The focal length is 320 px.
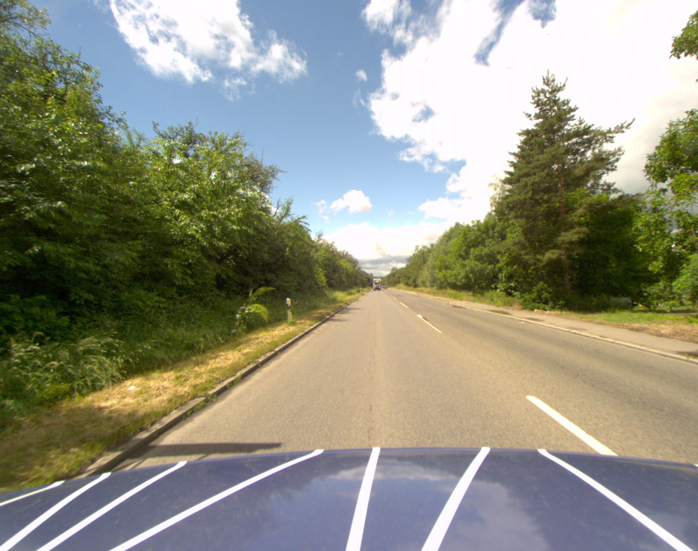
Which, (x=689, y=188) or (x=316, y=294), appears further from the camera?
(x=316, y=294)

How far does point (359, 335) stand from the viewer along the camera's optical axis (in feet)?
35.5

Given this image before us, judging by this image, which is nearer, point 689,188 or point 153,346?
point 153,346

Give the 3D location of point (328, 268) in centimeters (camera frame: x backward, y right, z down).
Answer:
(-4864, -270, -96)

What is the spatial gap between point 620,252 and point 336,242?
39.0m

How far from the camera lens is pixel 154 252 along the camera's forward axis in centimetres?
1127

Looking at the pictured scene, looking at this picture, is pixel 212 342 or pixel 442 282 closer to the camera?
pixel 212 342

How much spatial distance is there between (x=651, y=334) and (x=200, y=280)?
51.3 feet

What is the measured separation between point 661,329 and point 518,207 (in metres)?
8.72

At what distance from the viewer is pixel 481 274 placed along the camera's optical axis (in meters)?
26.7

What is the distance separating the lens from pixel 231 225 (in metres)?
13.4

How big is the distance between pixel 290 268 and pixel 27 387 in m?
20.7

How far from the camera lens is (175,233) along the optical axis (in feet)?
36.4

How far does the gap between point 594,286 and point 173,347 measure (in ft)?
77.3

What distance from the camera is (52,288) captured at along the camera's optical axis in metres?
7.50

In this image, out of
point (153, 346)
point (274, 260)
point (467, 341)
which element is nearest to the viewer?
point (153, 346)

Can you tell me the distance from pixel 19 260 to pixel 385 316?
13.3 metres

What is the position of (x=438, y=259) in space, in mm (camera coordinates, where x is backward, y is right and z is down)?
(-49599, 14291, -2521)

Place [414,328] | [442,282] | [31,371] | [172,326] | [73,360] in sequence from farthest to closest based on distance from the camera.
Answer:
[442,282], [414,328], [172,326], [73,360], [31,371]

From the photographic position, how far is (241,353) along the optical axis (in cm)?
770

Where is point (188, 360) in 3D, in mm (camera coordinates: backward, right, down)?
(-7813, -3666, 1988)

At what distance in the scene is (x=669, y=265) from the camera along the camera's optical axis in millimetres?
12649

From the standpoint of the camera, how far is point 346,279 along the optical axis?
60.2 m
